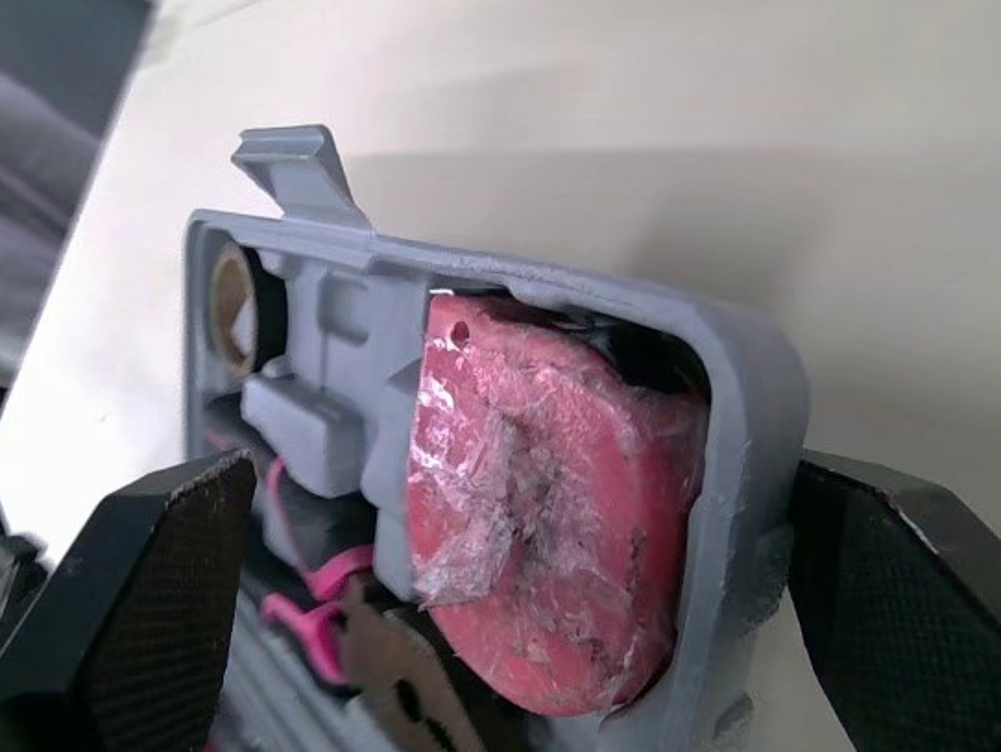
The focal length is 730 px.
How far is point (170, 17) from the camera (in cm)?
61.5
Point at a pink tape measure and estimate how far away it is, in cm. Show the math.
Location: (542, 503)
Edge pixels: (518, 704), (576, 324)
Size in pixels = sqrt((576 - 518)^2 + (704 - 324)^2) = 384 px
Actual size: about 5.4 cm
Depth = focal length * actual size / size in pixels = 730 * 5.4 / 384 = 10.3 cm
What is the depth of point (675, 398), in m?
0.086
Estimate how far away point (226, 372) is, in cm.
23.5
